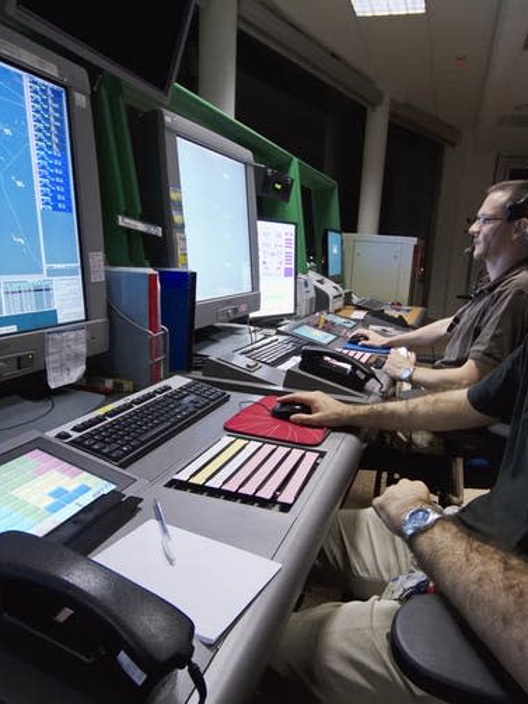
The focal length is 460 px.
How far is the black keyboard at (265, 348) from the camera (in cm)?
152.9
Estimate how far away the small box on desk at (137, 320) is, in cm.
107.9
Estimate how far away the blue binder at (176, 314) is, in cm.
119.3
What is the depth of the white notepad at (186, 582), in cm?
51.5
